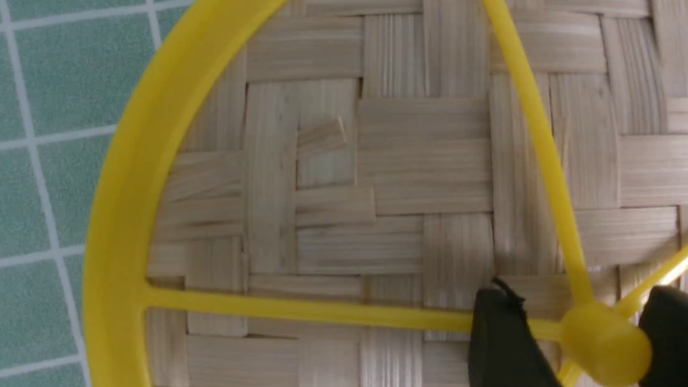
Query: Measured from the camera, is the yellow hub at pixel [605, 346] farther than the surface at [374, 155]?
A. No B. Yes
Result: A
